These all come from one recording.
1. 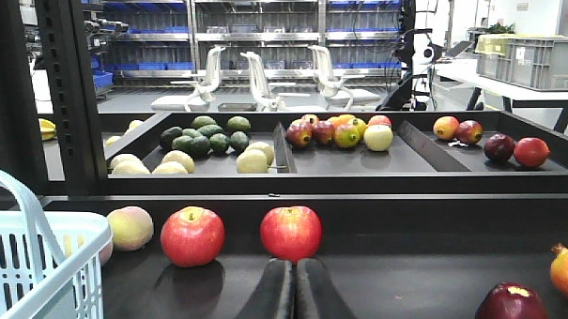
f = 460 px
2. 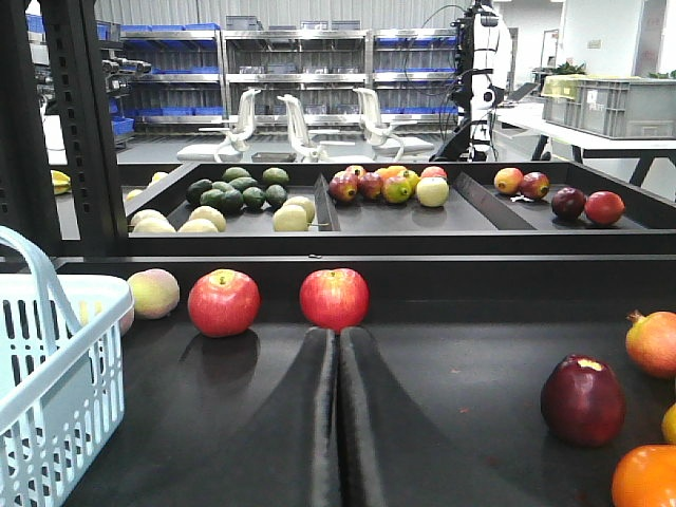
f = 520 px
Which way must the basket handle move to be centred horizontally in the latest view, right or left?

Right

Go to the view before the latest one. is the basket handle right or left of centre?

Left

